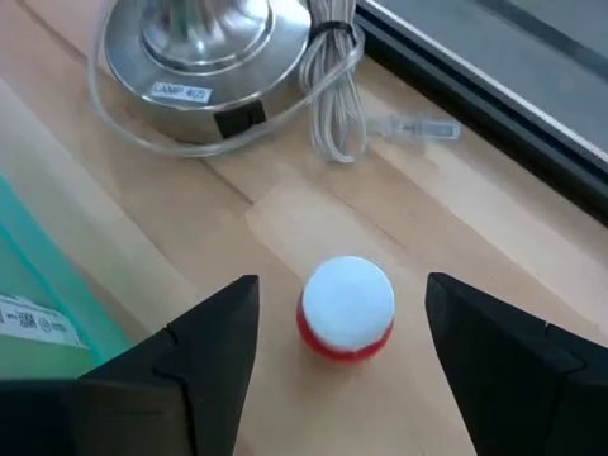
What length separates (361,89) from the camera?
0.27m

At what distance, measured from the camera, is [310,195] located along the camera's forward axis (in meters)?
0.24

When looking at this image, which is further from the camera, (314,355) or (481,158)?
(481,158)

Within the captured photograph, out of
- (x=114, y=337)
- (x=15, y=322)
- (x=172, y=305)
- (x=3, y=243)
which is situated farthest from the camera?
(x=172, y=305)

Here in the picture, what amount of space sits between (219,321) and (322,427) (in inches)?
5.74

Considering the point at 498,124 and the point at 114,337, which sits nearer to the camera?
the point at 114,337

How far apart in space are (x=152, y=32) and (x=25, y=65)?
124mm

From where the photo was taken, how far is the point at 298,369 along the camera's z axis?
20.7 centimetres

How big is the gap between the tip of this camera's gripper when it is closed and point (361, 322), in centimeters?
1.2

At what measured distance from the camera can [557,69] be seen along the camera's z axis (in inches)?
35.31

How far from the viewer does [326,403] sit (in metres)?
0.20

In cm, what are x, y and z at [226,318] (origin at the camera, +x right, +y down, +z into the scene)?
(-1.4, 1.7, 7.7)

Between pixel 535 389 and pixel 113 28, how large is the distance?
0.28 m

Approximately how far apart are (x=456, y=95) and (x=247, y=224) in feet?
0.48

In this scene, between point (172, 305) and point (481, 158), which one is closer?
point (172, 305)

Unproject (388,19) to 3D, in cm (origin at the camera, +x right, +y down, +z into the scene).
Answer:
(5.5, -13.7, 26.5)

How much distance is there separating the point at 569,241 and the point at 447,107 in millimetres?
106

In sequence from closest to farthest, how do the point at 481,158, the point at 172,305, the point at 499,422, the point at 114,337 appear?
1. the point at 499,422
2. the point at 114,337
3. the point at 172,305
4. the point at 481,158

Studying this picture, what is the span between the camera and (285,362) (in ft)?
0.68

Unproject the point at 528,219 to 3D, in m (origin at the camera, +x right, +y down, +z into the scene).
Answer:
(0.128, -0.005, 0.229)

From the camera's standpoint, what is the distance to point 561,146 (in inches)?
8.87

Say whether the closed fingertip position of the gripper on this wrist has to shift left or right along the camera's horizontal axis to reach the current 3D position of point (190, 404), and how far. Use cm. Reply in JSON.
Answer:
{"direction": "left", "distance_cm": 3.0}

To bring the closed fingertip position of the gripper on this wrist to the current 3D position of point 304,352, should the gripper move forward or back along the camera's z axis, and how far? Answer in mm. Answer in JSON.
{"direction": "forward", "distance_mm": 101}

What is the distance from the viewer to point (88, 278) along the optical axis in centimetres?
23.0

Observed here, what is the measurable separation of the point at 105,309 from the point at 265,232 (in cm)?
9.6

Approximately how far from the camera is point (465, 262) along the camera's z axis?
22.2 cm

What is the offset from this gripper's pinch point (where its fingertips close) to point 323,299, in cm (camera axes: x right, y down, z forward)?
(-0.7, 0.3, 1.1)
